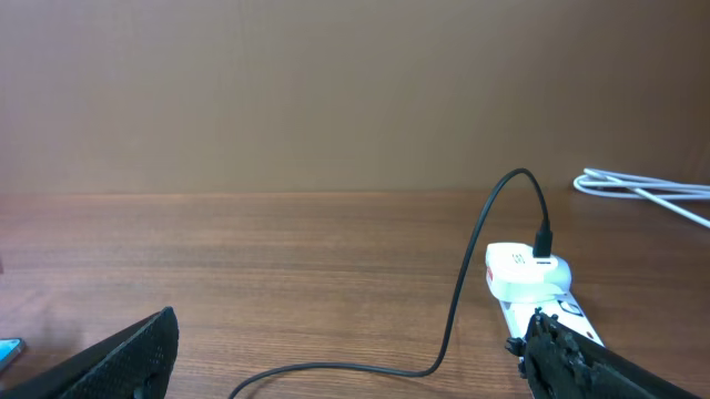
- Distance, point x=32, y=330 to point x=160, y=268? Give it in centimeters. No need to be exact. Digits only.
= 13
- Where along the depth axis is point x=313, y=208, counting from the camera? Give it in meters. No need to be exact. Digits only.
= 0.58
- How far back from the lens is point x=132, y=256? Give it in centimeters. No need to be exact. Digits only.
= 48
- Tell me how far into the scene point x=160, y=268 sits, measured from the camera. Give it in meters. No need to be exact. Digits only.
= 0.45
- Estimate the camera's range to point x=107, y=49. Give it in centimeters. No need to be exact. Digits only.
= 58
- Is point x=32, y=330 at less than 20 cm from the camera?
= No
